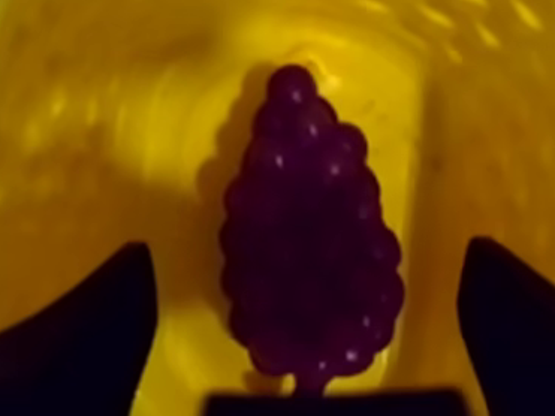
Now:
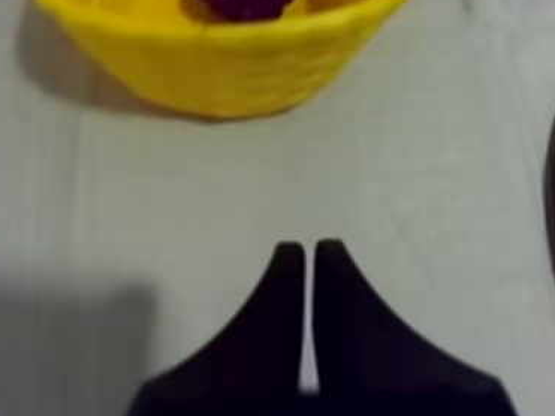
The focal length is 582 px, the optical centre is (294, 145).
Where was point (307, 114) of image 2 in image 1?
out of view
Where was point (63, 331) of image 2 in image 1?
out of view
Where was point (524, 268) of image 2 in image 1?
out of view
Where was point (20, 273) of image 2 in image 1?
out of view
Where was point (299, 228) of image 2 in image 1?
out of view
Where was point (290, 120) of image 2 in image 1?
out of view
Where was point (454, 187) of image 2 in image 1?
out of view
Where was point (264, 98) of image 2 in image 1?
out of view
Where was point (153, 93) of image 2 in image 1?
out of view
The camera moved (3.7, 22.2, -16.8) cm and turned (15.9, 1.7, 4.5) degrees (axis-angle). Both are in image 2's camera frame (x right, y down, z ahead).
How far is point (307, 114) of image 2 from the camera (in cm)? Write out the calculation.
Same point in image 1: out of view, so can't triangulate
Depth ≈ 35.4 cm
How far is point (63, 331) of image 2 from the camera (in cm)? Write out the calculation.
Same point in image 1: out of view, so can't triangulate
Depth ≈ 29.2 cm
